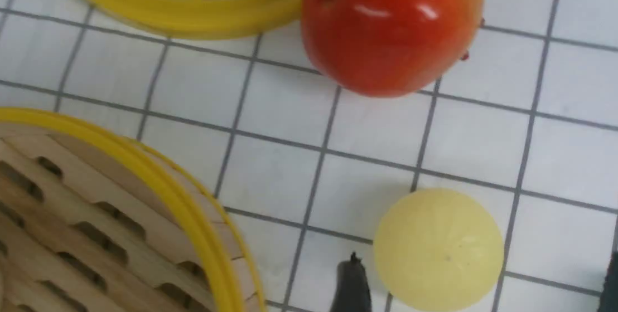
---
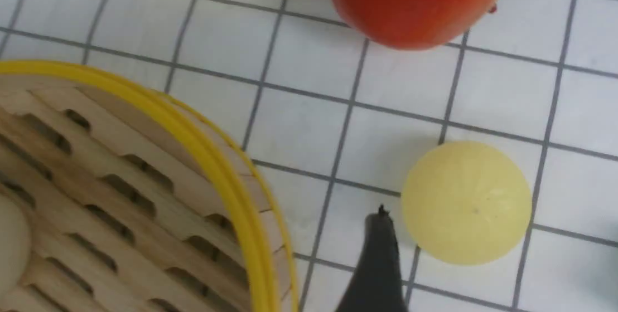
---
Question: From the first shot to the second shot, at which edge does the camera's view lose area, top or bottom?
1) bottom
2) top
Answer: 2) top

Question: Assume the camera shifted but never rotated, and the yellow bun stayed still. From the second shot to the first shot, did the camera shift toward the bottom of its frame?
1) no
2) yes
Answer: 1) no

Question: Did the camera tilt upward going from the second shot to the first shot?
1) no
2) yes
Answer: 2) yes

